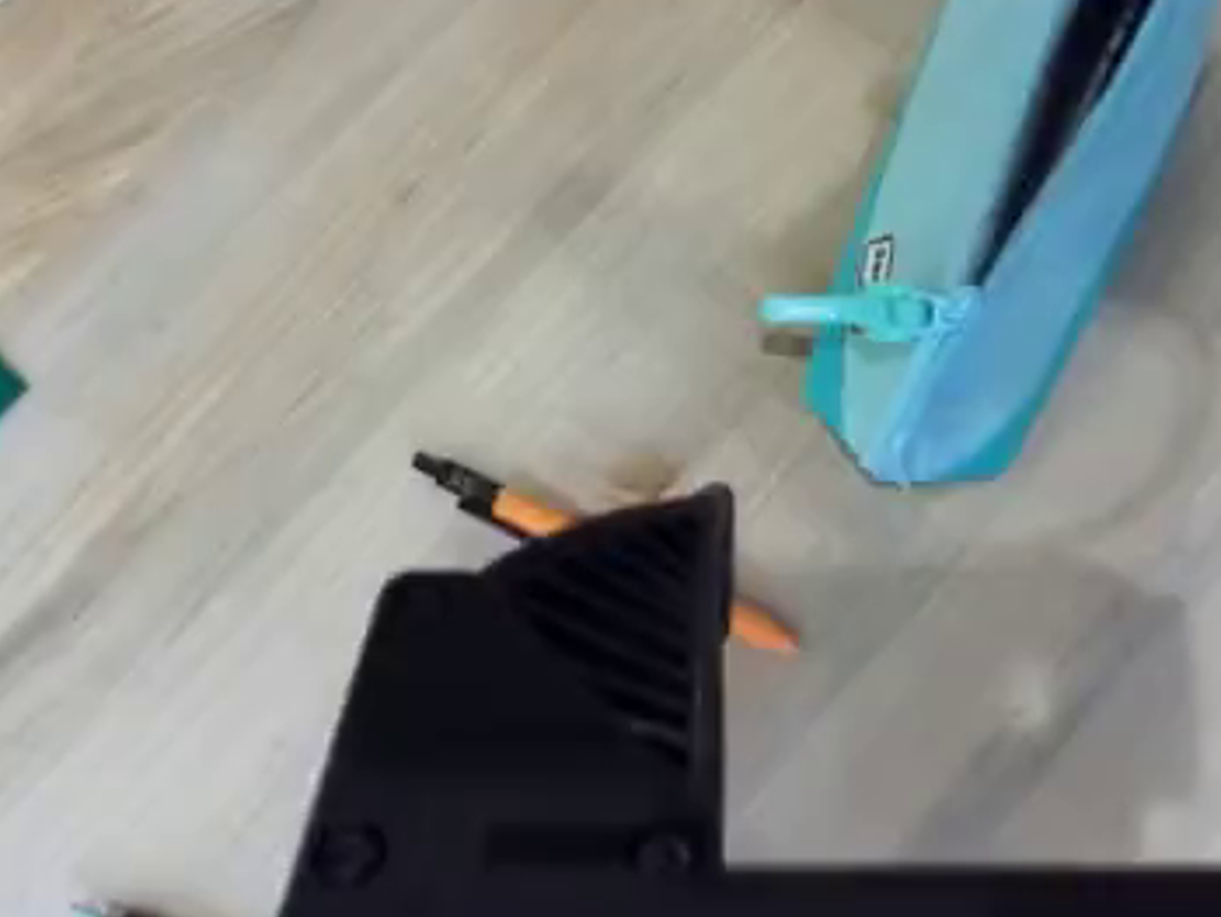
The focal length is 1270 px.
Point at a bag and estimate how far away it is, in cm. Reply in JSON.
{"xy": [1065, 57], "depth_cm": 38.1}
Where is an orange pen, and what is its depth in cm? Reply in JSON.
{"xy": [490, 500], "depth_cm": 43.3}
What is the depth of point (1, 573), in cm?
43.7
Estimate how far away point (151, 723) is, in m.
0.426
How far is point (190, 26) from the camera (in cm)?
47.6
